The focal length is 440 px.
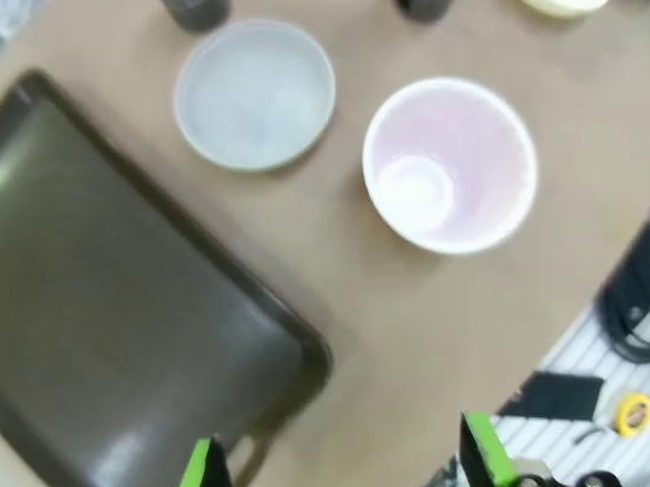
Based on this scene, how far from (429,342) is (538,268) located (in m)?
0.11

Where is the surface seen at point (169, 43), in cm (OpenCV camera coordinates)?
(-13.4, -17.4, 33.6)

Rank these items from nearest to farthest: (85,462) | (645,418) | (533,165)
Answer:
1. (533,165)
2. (85,462)
3. (645,418)

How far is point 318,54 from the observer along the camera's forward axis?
0.30 meters

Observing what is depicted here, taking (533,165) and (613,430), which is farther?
(613,430)

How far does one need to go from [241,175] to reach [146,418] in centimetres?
21.4

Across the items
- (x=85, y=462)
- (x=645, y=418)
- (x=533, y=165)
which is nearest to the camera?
(x=533, y=165)

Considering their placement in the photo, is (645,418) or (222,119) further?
(645,418)

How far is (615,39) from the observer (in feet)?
1.11

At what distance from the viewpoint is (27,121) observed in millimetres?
333

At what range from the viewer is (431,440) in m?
0.32

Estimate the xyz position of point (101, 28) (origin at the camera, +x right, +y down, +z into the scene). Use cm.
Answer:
(-20.6, -20.3, 33.7)

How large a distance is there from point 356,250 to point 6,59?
40.2 cm

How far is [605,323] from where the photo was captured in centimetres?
46.1

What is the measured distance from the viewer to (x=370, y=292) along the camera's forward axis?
32.8cm

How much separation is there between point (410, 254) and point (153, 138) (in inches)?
8.89

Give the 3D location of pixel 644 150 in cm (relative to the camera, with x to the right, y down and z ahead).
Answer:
(30.4, -9.3, 33.3)

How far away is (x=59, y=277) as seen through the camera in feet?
1.07

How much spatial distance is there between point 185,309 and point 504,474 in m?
0.28

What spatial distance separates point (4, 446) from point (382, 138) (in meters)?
0.45

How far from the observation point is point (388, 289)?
329mm

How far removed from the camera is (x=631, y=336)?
0.46 metres
